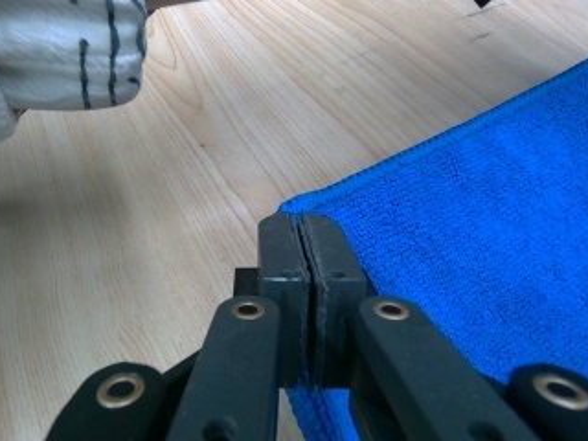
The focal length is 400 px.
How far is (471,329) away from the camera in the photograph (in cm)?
14.2

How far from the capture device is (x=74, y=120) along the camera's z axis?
205 mm

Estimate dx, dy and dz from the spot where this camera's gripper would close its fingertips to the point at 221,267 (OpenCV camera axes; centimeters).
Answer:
(-2.9, 1.2, 4.7)

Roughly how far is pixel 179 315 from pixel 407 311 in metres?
0.101

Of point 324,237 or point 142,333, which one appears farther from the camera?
point 142,333

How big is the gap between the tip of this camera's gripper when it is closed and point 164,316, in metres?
0.067

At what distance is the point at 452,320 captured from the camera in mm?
144

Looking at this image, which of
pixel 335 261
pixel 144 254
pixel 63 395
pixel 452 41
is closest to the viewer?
pixel 335 261

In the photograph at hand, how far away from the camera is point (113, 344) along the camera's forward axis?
14.1cm

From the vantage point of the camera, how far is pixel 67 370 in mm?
135

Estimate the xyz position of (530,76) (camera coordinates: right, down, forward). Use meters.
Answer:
(0.129, -0.079, 0.229)

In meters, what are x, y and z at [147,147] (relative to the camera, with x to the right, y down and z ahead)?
(-0.073, -0.036, 0.195)

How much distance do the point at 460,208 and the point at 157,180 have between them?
0.437 ft

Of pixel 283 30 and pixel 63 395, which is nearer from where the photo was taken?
pixel 63 395

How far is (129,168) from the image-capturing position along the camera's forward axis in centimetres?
18.7

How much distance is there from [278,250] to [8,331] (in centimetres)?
12.3

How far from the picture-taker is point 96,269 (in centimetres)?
15.7

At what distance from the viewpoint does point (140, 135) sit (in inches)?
7.85

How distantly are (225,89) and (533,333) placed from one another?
7.13 inches

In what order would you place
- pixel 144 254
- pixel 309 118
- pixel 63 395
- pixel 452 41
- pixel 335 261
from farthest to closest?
pixel 452 41
pixel 309 118
pixel 144 254
pixel 63 395
pixel 335 261

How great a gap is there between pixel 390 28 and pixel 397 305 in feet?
0.751

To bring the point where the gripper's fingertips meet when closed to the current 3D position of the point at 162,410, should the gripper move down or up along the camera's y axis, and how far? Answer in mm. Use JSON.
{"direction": "down", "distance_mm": 20}

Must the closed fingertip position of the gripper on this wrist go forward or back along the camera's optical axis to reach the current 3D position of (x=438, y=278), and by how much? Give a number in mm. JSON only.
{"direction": "forward", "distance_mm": 40}

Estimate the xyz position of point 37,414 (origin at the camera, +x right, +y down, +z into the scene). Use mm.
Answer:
(-86, 65, 127)

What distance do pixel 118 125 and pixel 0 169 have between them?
0.200 ft

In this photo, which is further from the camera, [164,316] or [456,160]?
[456,160]

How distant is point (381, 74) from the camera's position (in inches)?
8.99
